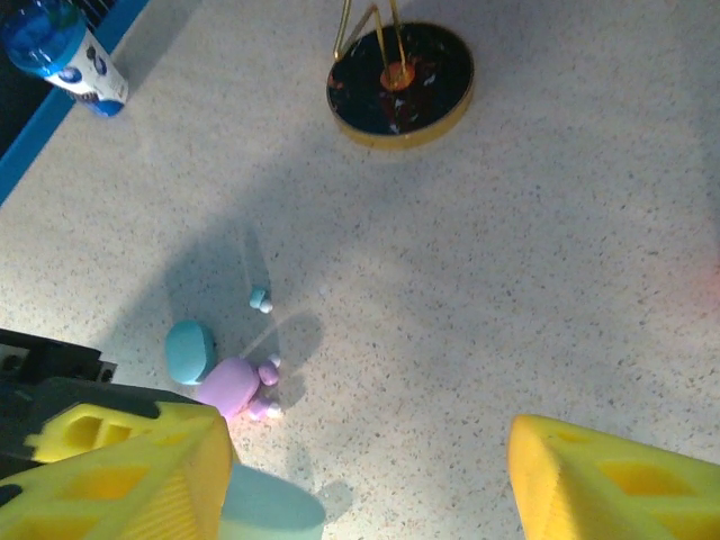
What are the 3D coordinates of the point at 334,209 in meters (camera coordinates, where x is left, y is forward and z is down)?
(0.027, 0.443, -0.065)

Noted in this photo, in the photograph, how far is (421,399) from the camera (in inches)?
14.27

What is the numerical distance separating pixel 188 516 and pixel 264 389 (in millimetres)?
334

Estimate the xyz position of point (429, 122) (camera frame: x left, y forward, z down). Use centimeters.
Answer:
(-6.6, 42.8, -14.9)

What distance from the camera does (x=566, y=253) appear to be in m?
0.376

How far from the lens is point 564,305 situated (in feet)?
1.188

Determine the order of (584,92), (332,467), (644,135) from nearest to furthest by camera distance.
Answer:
(332,467) < (644,135) < (584,92)

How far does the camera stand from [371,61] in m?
0.469

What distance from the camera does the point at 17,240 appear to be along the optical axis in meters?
0.532

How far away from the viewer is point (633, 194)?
0.380 metres

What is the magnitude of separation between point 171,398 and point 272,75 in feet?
1.540

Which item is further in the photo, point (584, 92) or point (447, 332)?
point (584, 92)

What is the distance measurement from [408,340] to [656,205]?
9.48 inches

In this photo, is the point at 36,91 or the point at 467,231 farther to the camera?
the point at 36,91

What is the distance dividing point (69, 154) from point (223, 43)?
9.68 inches

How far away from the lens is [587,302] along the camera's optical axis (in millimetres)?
358

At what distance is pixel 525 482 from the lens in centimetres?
8.5
